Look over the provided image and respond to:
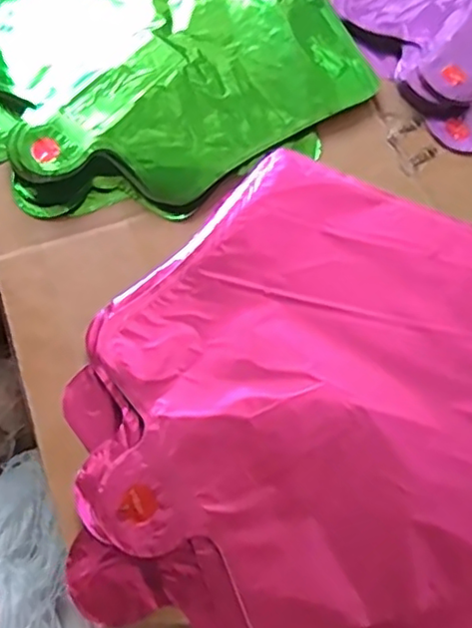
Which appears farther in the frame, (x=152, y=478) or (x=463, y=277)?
(x=463, y=277)

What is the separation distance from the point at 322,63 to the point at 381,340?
7.26 inches

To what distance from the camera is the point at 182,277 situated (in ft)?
1.080

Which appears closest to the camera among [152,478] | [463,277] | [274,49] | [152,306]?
[152,478]

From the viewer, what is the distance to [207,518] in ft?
0.947

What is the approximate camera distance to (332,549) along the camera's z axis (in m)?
0.297

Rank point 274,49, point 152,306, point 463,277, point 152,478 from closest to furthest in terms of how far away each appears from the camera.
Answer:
point 152,478 < point 152,306 < point 463,277 < point 274,49

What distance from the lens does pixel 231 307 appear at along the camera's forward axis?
330 mm

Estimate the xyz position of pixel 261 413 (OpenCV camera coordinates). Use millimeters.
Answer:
(11, 45, 309)

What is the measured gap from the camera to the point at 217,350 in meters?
0.319

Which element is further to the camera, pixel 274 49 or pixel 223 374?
pixel 274 49

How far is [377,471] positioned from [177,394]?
97 mm

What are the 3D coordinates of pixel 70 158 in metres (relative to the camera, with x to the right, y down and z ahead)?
(-0.092, -0.086, 0.335)

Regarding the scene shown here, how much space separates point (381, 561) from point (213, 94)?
0.263m

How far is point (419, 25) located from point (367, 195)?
14.3 centimetres

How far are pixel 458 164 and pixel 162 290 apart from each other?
20.3cm

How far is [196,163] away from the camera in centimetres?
35.7

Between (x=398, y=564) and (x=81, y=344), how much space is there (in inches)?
6.83

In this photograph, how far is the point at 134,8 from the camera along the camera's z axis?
40.8 cm

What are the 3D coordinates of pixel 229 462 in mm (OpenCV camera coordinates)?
(-4, 65, 297)

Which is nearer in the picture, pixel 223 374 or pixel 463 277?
pixel 223 374

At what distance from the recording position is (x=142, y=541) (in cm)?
28.1

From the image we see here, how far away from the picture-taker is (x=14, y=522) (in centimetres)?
42.4
